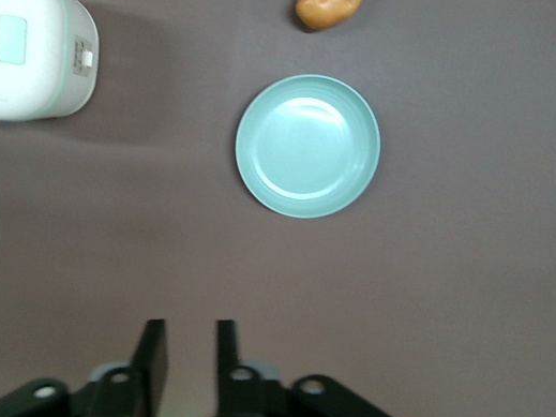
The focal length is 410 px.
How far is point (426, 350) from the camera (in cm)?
64.7
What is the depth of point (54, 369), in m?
0.664
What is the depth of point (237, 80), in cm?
57.7
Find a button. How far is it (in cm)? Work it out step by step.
Position in the image: (12, 25)
Edge pixels: (12, 16), (12, 63)
Apparent span = 63 - 16 = 47 px
Actual span ≈ 4.4 cm
Depth = focal length * actual span / apparent span = 410 * 4.4 / 47 = 38.4 cm
